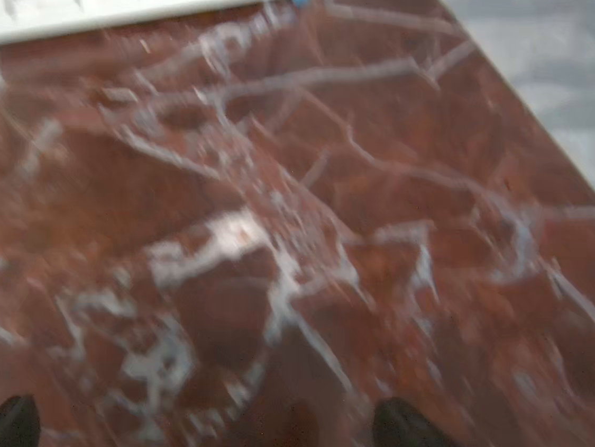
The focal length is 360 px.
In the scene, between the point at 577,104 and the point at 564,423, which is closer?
the point at 564,423

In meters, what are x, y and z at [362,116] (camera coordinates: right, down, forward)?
(0.031, -0.053, 0.200)

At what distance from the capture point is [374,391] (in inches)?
5.70

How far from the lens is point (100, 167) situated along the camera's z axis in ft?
0.479

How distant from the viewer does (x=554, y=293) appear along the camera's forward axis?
0.185m

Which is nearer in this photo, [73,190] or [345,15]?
[73,190]

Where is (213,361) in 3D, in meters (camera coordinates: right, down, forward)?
(-0.032, 0.048, 0.130)

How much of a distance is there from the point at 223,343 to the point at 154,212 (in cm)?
5.9

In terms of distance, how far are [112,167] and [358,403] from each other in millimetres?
134

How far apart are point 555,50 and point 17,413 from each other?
345 millimetres

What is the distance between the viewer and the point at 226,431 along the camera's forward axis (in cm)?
12.3

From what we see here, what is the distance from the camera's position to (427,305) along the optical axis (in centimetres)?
16.6

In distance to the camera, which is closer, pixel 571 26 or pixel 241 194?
pixel 241 194

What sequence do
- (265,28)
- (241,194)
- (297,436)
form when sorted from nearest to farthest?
(297,436) < (241,194) < (265,28)

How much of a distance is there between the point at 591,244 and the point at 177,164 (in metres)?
0.191

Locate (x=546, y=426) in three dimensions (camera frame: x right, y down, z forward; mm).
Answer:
(85, 67, 159)

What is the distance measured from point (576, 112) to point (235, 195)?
24.1 centimetres

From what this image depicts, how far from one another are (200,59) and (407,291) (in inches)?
5.83

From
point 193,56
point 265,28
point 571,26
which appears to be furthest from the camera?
point 571,26

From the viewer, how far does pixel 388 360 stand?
151mm

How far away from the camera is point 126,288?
0.130 meters

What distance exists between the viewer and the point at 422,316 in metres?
0.163

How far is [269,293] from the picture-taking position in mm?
147
